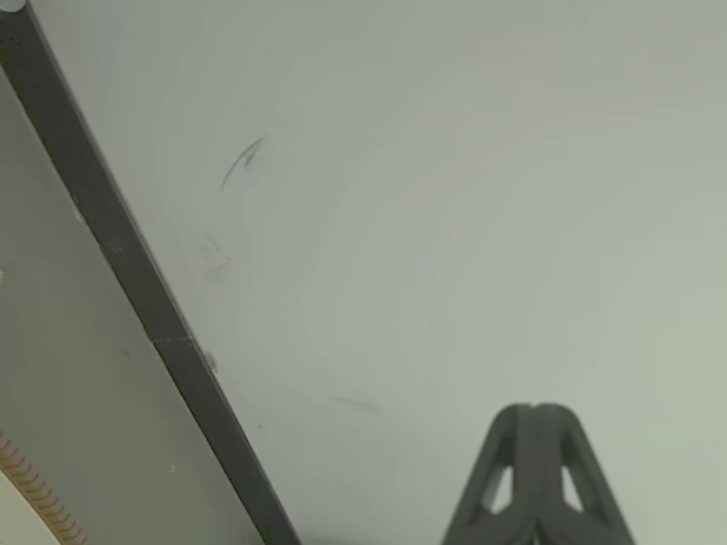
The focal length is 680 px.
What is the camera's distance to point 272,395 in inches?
29.39

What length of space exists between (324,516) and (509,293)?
0.385 m

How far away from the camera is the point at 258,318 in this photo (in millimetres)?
701

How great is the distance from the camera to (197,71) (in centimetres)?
59.6

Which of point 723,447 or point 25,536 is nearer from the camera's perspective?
point 25,536

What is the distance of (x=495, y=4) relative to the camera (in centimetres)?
49.6

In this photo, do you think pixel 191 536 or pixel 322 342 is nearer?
pixel 322 342

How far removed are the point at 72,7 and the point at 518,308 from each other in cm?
42.3

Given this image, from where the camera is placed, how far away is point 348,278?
2.119 ft

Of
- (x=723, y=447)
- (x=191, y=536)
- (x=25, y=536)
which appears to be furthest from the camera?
(x=191, y=536)

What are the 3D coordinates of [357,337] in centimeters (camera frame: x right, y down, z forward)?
(-0.3, 6.4, 67.6)

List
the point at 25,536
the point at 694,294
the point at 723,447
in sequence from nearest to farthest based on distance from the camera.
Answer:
the point at 25,536 → the point at 694,294 → the point at 723,447

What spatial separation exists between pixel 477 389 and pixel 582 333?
4.90 inches

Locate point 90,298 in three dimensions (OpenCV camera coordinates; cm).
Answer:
(-23.9, 2.7, 69.5)

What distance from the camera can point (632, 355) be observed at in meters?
0.587

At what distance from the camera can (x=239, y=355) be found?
733mm

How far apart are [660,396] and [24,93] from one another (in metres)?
0.607

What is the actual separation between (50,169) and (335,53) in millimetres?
282

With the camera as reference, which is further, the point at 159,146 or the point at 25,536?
the point at 159,146

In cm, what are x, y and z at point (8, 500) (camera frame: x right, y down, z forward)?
(-19.4, 12.9, 42.8)

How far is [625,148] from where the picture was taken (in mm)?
508

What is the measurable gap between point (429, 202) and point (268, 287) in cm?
18.5

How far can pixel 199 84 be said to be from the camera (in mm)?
602
